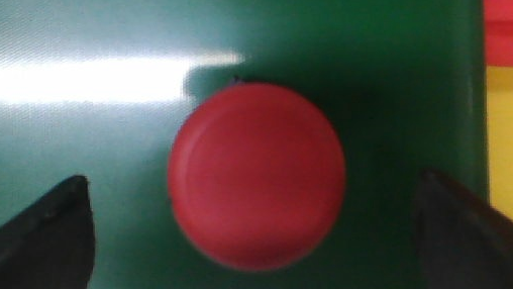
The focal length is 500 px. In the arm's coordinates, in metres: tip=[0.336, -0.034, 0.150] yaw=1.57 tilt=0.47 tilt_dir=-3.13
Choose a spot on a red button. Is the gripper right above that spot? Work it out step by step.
Red button: at (258, 158)
Spot straight below the gripper: (264, 210)
Offset right in the picture ≈ -0.001 m
Offset up in the picture ≈ 0.012 m
Picture right, in the arm's axes = (cos(yaw), sin(yaw)) = (cos(1.57), sin(1.57)) = (0.001, 1.000)
Picture up, in the arm's axes = (-sin(yaw), cos(yaw)) = (-1.000, 0.001)
Move = offset right × picture right + offset up × picture up = -0.001 × (0.001, 1.000) + 0.012 × (-1.000, 0.001) = (-0.012, -0.001) m
Target = tip + move = (0.336, -0.034) + (-0.012, -0.001) = (0.324, -0.035) m
Distance to move = √((-0.012)² + (-0.001)²) = 0.012 m
Lined up (within 0.02 m)? 0.012 < 0.02, so yes
